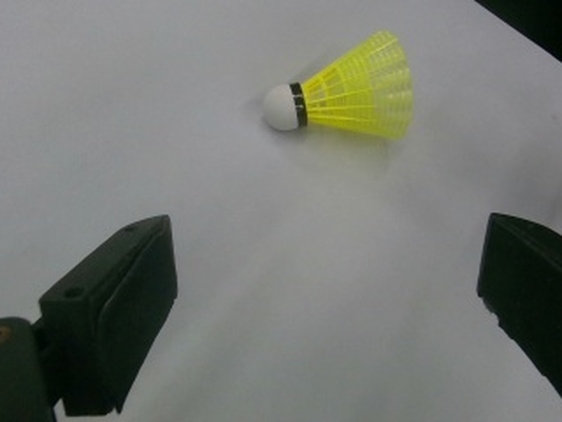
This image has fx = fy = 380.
Prompt: What's the range from the camera to the yellow shuttlecock at pixel <348, 87>?
Response: Approximately 21.6cm.

Prompt: What's the camera depth reading for the surface at <69, 50>?
Response: Approximately 22.8cm.

Prompt: How much distance separates the camera from the surface at <397, 48>?
Response: Approximately 20.5cm.

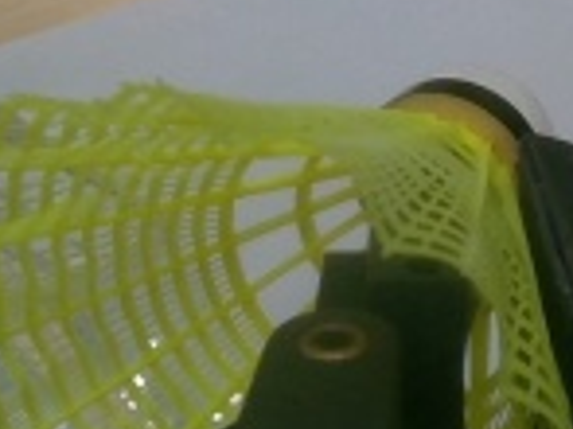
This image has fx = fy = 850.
Prompt: What's the range from the camera to the surface at <415, 52>?
Response: Approximately 43.4cm.

Prompt: What's the camera depth reading for the surface at <376, 352>?
Response: Approximately 7.3cm.

Prompt: How much distance separates the camera from the surface at <302, 5>?
Response: Approximately 44.7cm.

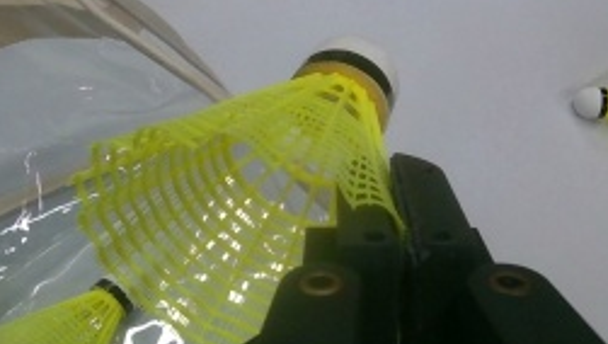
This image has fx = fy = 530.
Prompt: What's the range from the camera to the surface at <405, 39>?
Response: Approximately 44.9cm.

Prompt: What's the camera depth reading for the surface at <78, 54>?
Response: Approximately 38.8cm.

Prompt: How much distance separates the camera from the surface at <289, 32>?
Response: Approximately 43.1cm.

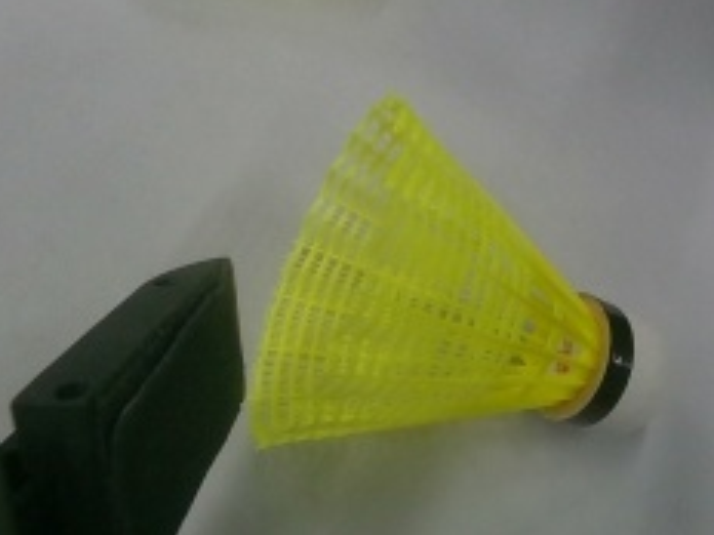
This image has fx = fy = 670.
Prompt: What's the range from the camera to the white desk at pixel <644, 53>?
Response: Approximately 20.2cm.

Prompt: What's the camera depth reading for the yellow plastic shuttlecock at pixel <438, 293>?
Response: Approximately 11.4cm.

Prompt: How much distance separates the camera from the surface at <644, 253>?
Response: Approximately 16.9cm.

